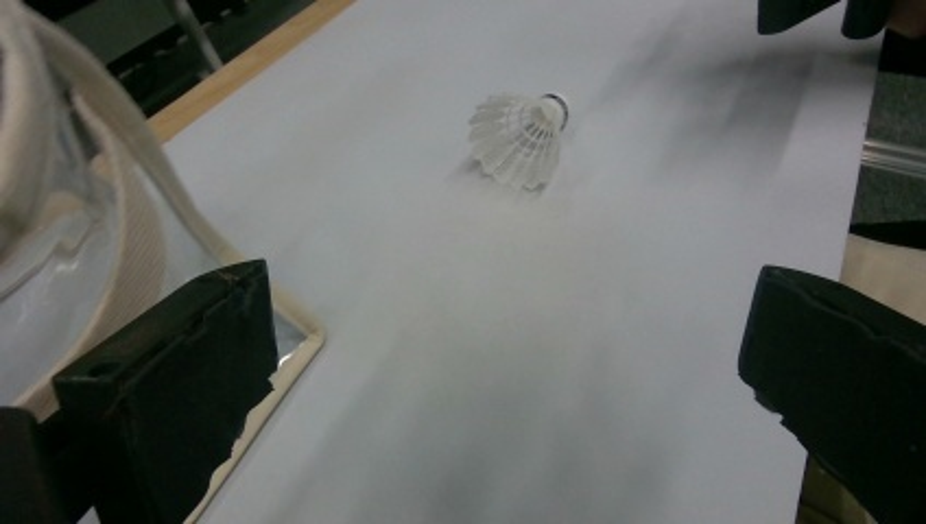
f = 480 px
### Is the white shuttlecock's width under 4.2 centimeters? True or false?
false

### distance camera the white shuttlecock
around 33.3 centimeters

